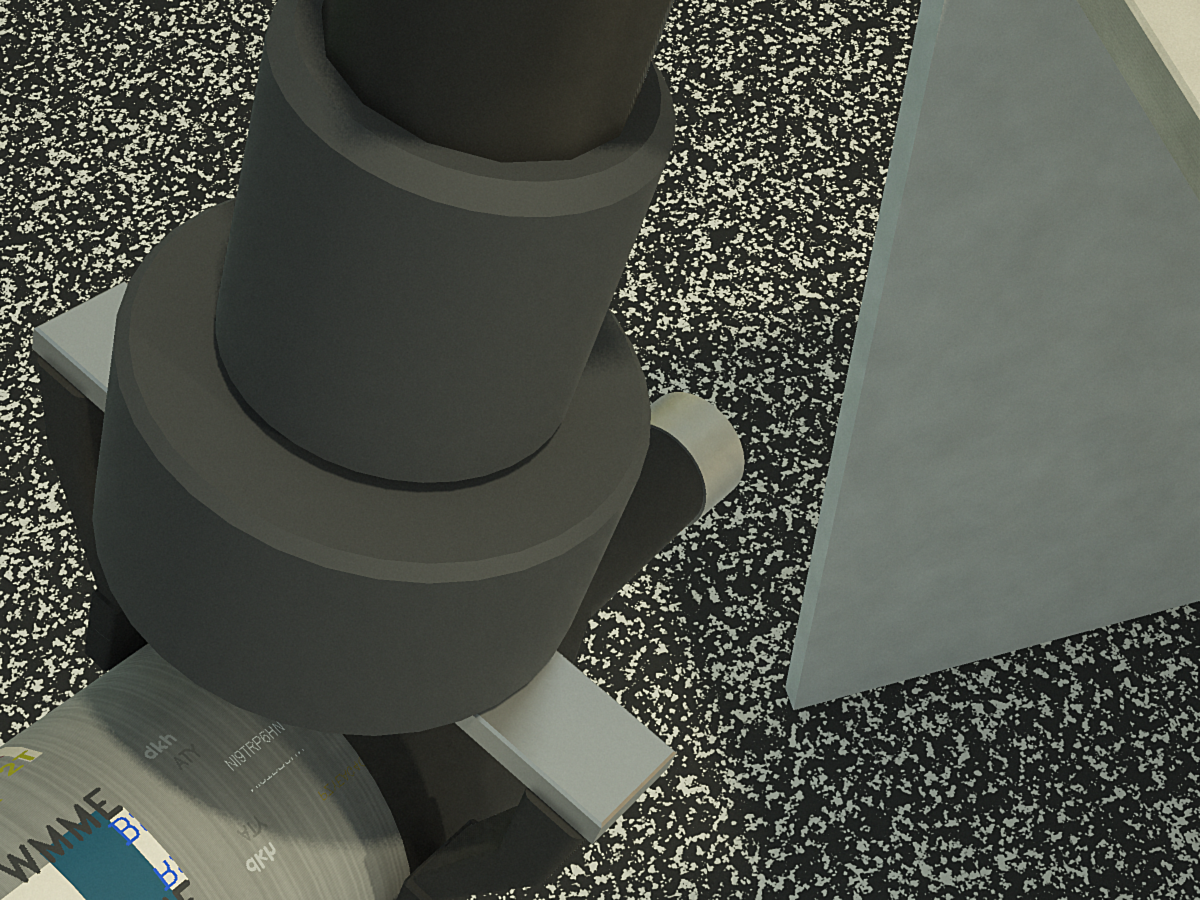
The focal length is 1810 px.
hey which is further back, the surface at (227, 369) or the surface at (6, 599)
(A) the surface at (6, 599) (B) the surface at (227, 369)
A

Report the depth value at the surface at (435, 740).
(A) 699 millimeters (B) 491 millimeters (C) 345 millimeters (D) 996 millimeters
C

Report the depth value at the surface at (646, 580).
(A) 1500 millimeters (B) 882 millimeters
A

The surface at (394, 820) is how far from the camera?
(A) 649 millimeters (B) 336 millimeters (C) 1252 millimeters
B

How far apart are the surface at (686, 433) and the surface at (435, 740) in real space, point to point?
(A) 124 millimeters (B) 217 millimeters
A

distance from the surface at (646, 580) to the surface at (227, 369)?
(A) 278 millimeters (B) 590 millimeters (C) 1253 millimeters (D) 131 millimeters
C

